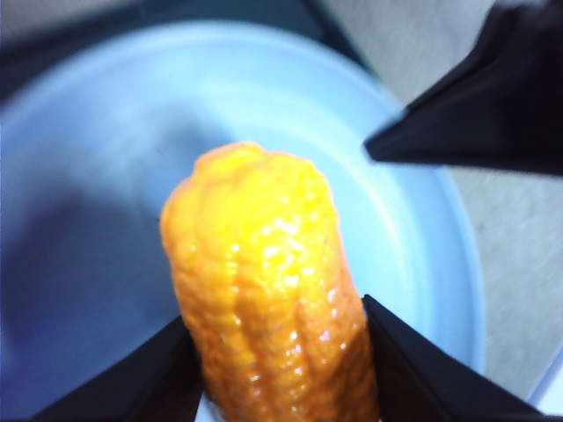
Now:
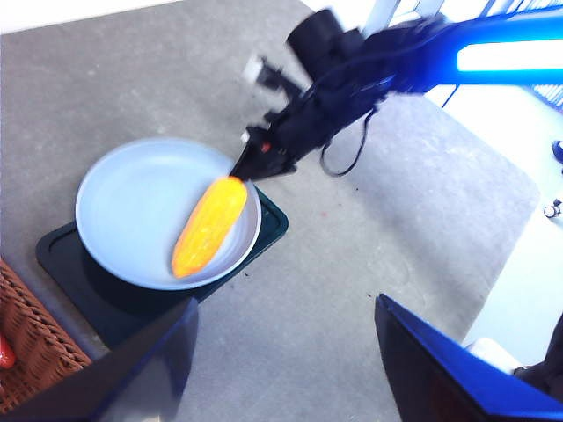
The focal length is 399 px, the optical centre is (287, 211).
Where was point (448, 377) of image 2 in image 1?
on the gripper
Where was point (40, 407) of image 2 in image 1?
on the gripper
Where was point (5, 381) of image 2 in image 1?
out of view
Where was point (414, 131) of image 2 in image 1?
out of view
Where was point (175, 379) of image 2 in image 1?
on the gripper
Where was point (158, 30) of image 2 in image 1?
out of view
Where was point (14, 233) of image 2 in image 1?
out of view
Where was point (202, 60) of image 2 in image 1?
out of view
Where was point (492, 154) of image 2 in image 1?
out of view
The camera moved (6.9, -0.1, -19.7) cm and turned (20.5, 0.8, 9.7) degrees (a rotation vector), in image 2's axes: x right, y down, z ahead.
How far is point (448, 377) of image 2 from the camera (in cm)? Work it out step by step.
Match in image 1: it moves with the camera, so can't triangulate
Depth: about 7.7 cm
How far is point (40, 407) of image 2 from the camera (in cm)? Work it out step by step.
Match in image 1: it moves with the camera, so can't triangulate
Depth: about 7.0 cm
